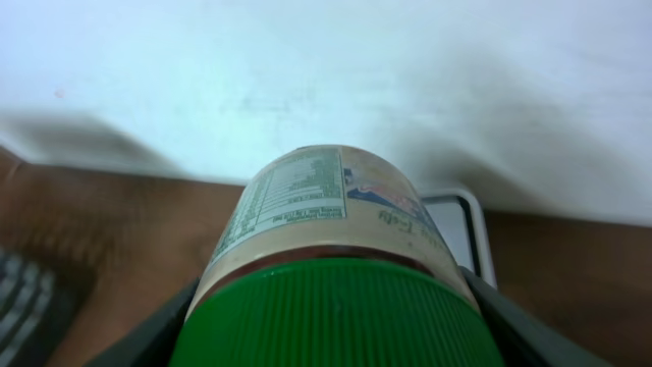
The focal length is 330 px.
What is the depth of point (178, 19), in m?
0.26
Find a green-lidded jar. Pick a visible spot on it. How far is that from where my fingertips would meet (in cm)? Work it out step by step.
Where the fingertips would meet: at (322, 303), depth ≈ 9.5 cm
Green-lidded jar: at (322, 311), depth ≈ 5.1 cm
Ahead = object depth - fingertip depth = 5.1 - 9.5 = -4.4 cm
Right of the fingertips ≈ 0.0 cm
Down from the fingertips ≈ -1.5 cm
Total distance = √(ahead² + right² + down²) = √((-4.4)² + 0.0² + (-1.5)²) = 4.6 cm
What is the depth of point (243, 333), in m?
0.05
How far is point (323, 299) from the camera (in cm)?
5.3
